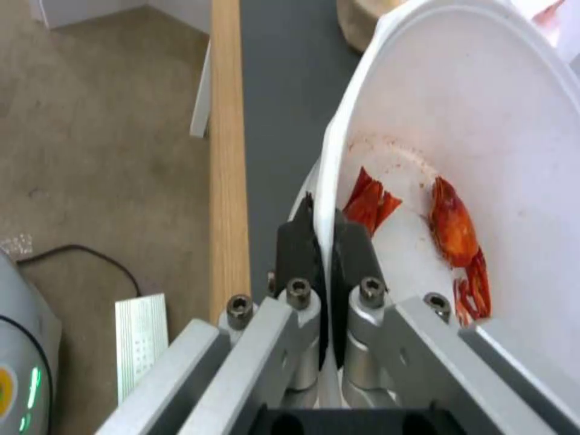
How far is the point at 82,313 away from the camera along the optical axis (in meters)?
0.844

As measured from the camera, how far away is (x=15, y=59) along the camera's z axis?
1009 mm

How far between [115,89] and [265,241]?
3.592ft

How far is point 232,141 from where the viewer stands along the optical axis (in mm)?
319

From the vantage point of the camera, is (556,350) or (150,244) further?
(150,244)

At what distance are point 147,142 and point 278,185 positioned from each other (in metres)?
0.930

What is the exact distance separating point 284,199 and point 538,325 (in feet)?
0.732

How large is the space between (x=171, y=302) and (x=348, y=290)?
0.933m

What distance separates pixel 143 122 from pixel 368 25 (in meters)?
0.958

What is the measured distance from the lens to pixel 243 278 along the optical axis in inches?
10.71

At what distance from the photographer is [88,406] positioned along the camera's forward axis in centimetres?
78.0

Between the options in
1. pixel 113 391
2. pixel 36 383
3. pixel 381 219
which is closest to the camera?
pixel 381 219

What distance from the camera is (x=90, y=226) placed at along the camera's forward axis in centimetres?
92.8

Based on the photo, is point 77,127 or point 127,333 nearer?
point 127,333

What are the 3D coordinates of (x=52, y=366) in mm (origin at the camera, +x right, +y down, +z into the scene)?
(-566, 267, 690)

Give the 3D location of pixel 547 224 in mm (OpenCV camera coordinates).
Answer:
(171, 4, 193)

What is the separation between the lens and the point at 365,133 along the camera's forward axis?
0.192 m

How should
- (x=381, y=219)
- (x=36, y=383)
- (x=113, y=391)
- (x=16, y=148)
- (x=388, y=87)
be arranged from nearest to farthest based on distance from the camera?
(x=388, y=87) < (x=381, y=219) < (x=36, y=383) < (x=113, y=391) < (x=16, y=148)

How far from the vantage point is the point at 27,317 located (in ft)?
2.042

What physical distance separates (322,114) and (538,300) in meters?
0.264

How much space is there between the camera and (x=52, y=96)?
39.80 inches

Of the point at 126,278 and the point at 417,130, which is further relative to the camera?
the point at 126,278

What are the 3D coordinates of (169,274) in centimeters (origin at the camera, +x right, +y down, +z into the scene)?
(-39.0, 14.0, 94.5)
